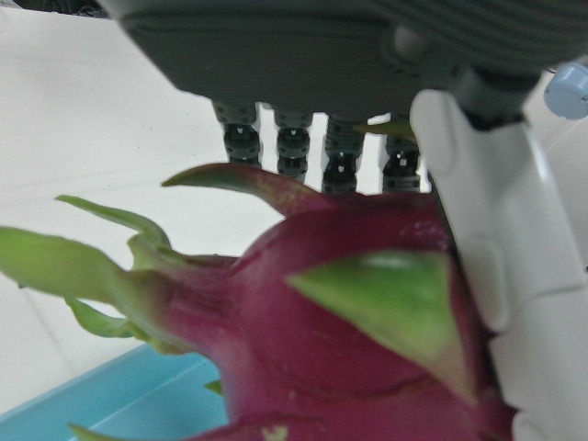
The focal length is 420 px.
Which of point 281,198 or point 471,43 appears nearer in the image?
point 471,43

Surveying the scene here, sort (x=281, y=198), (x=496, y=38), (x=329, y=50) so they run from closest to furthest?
(x=496, y=38), (x=329, y=50), (x=281, y=198)

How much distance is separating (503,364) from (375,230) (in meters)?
0.035

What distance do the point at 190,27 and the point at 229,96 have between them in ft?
0.072

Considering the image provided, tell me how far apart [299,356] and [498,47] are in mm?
69

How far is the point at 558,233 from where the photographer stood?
0.069 m

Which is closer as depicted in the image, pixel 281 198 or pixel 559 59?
pixel 559 59

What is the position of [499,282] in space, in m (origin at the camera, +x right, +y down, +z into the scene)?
(0.034, 0.011, 0.071)

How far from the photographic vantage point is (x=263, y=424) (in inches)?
3.75

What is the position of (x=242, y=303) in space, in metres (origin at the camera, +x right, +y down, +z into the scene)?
(-0.013, 0.020, 0.101)

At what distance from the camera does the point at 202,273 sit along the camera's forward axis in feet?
0.372

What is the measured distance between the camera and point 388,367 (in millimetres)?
87

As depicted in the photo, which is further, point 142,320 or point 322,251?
point 142,320

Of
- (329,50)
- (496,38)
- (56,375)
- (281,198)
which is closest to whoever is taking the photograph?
(496,38)

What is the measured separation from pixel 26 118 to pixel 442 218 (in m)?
0.593

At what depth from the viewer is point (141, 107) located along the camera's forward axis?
664mm

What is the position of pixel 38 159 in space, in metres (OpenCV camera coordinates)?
(-0.302, -0.070, 0.497)

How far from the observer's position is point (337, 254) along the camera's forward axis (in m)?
0.090

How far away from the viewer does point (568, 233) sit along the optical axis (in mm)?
70

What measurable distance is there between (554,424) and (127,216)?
140mm

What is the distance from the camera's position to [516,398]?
73 mm

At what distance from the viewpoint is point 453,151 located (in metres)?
0.074

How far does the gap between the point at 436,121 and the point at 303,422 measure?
0.068 m
